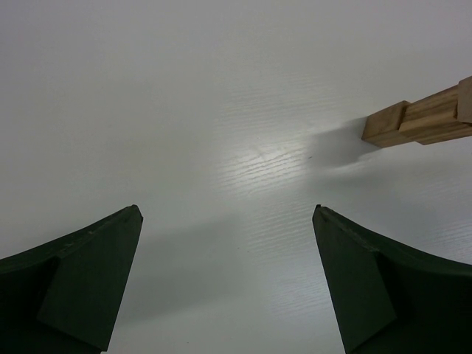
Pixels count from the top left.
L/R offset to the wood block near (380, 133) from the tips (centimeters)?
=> 15.0 centimeters to the right
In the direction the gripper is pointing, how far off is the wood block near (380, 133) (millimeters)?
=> 136 millimeters
